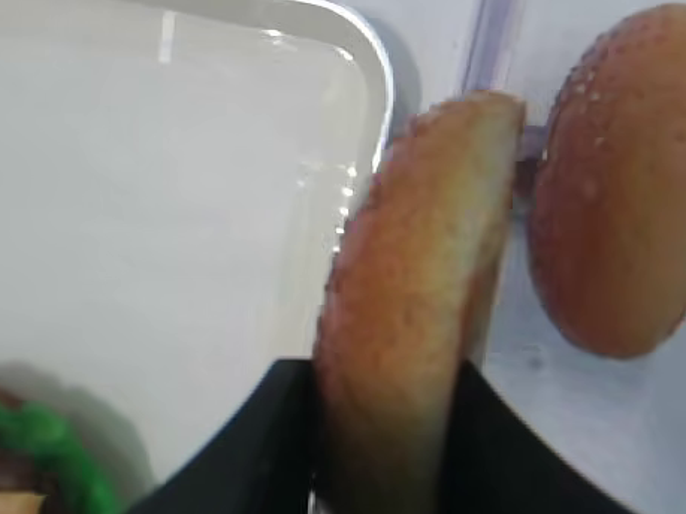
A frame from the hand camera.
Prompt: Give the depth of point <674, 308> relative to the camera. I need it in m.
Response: 0.164 metres.

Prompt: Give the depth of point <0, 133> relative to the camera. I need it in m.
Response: 0.266 metres.

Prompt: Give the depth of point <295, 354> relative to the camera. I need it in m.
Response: 0.263 metres.

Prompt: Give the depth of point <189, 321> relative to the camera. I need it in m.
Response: 0.266 metres.

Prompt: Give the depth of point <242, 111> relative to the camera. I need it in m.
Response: 0.255 metres.

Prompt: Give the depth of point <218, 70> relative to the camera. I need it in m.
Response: 0.254 metres.

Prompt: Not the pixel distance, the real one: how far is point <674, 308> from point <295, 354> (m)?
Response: 0.138 metres.

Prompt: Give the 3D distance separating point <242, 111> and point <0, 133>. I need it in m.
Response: 0.087 metres.

